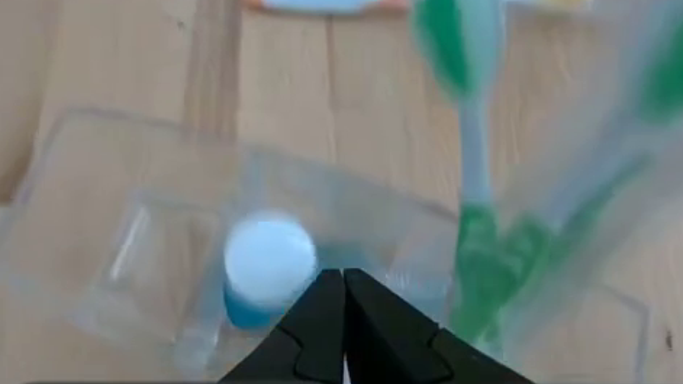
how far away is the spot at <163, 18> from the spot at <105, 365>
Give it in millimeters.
168
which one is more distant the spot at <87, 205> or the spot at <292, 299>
spot at <87, 205>
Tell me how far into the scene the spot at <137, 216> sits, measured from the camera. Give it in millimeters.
201
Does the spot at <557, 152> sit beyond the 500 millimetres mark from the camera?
no
